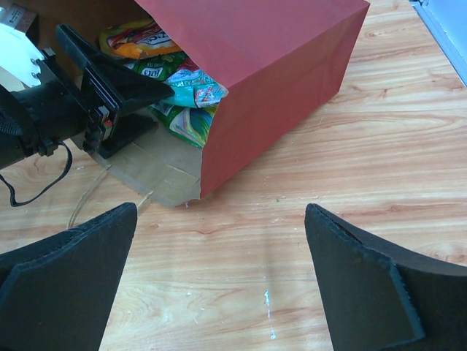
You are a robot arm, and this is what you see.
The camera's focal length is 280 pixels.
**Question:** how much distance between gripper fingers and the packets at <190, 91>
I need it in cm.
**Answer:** 20.8 cm.

